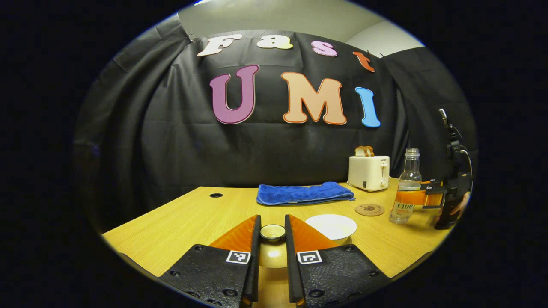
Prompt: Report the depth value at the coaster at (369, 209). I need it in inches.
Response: 11.1in

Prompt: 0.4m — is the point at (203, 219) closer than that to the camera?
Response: Yep

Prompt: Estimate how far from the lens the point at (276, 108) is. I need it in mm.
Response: 604mm

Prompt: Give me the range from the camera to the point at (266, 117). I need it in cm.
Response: 60.6cm

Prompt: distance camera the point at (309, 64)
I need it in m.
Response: 0.603m

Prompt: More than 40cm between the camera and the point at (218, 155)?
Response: Yep

